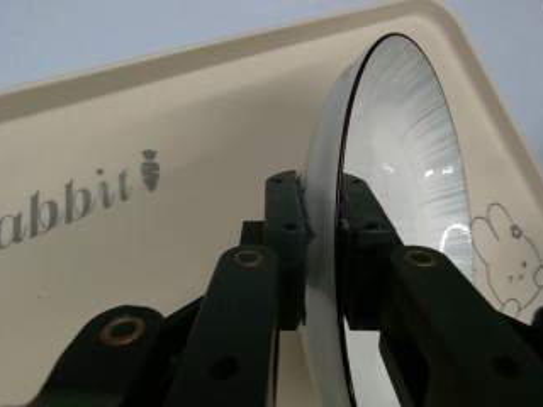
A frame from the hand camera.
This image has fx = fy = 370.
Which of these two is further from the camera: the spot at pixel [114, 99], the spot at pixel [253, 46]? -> The spot at pixel [253, 46].
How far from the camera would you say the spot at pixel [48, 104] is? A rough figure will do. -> ~0.16m.
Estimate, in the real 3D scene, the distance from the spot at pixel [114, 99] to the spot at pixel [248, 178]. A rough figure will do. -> ~0.07m.
